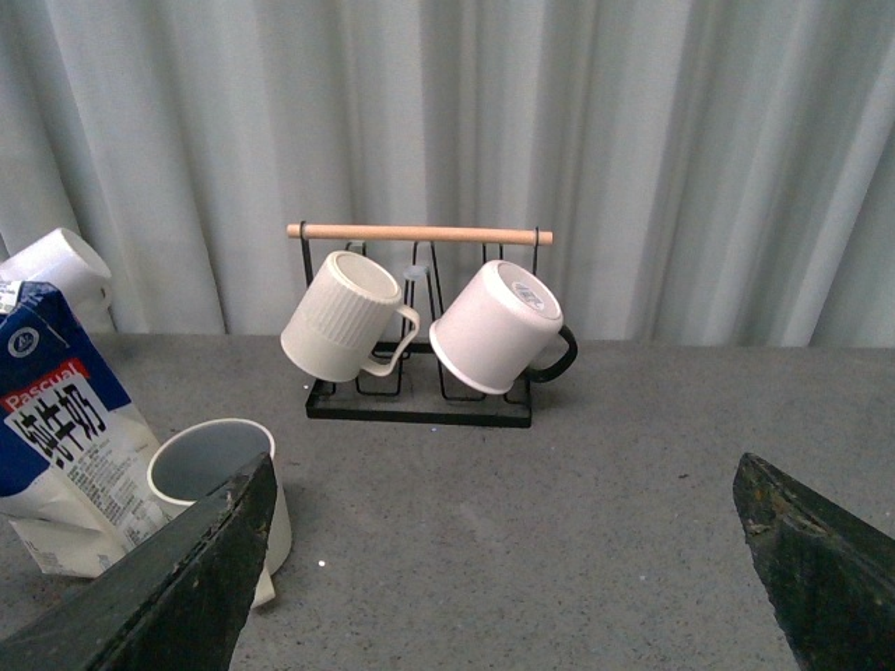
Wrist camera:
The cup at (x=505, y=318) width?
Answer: 4.4 inches
